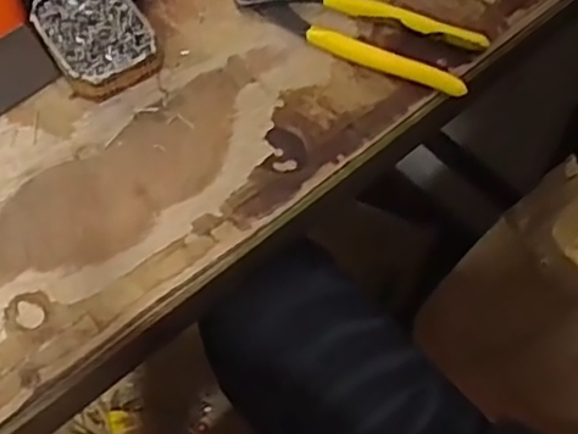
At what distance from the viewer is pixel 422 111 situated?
0.46 metres

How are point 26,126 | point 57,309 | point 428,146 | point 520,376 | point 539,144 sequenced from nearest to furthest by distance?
point 57,309, point 26,126, point 520,376, point 539,144, point 428,146

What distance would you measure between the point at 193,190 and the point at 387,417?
0.564 ft

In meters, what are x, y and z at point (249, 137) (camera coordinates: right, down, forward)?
(-0.024, -0.048, 0.448)

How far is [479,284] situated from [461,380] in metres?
0.11

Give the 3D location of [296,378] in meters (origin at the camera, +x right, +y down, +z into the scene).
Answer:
(0.005, 0.095, 0.435)

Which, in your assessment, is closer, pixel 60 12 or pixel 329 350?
pixel 329 350

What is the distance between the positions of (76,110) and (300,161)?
0.14 m

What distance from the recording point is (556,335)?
574 millimetres

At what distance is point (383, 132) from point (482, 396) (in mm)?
354

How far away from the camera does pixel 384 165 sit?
118.9 cm

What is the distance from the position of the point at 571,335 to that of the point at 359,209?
2.376 feet

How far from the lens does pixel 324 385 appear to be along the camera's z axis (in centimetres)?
42.8

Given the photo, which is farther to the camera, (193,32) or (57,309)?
(193,32)

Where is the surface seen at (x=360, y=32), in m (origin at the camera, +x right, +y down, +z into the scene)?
(0.047, -0.121, 0.482)

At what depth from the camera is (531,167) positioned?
928mm

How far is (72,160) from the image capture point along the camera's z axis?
0.44 m

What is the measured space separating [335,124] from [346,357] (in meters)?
0.14

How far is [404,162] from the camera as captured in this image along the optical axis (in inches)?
45.55

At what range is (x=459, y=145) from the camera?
1036mm

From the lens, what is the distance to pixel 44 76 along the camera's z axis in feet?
1.53

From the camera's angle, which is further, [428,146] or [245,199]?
[428,146]

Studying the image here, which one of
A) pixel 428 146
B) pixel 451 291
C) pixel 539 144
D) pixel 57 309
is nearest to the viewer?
pixel 57 309
